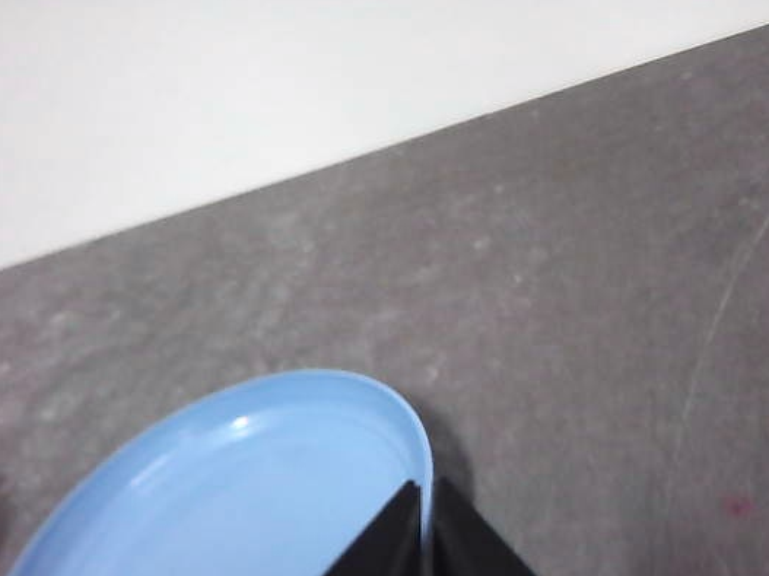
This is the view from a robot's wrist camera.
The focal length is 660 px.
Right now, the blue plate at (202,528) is two hundred twenty-three millimetres from the gripper tips.
